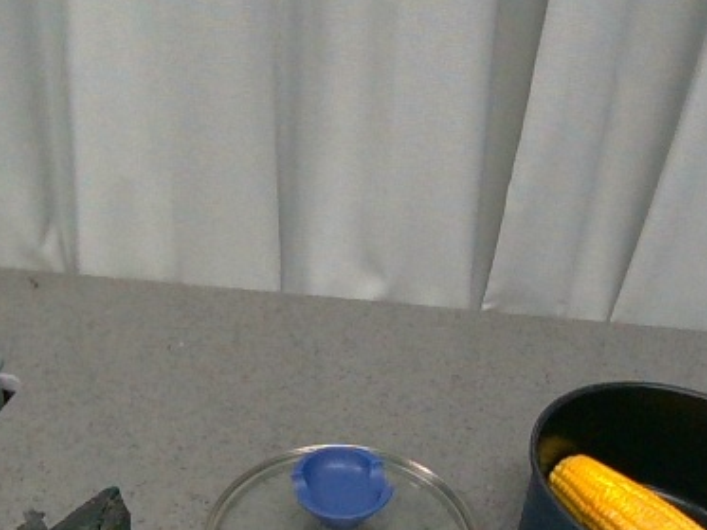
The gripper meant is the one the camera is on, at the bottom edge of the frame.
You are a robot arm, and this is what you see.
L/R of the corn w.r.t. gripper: Right
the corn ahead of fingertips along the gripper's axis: 25.2 centimeters
